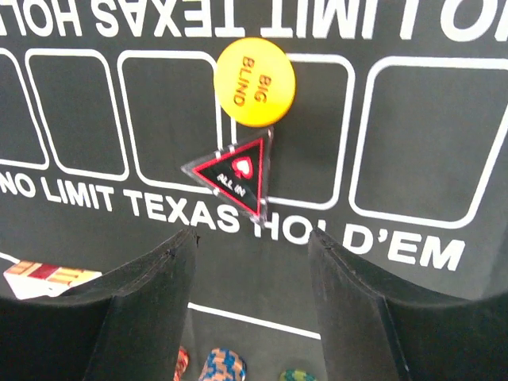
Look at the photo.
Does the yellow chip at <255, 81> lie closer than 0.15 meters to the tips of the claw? yes
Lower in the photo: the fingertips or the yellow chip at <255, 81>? the fingertips
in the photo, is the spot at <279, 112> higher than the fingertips yes
